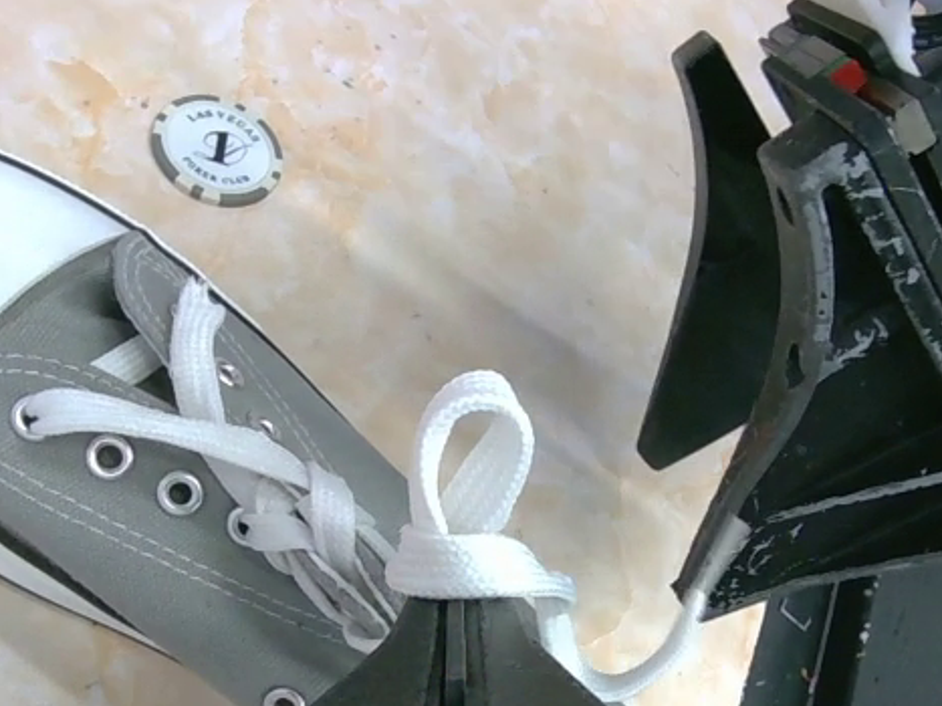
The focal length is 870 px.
**left/right distance from the fingertips to the sneaker at <59, 400>**
Left 3.1 inches.

**How far left or right should I steer the arm to line up with the round token?**
Left 3.1 inches.

**If the hand keeps moving straight where it points, how far until the fingertips are level with the sneaker at <59, 400>?**
1.6 inches.

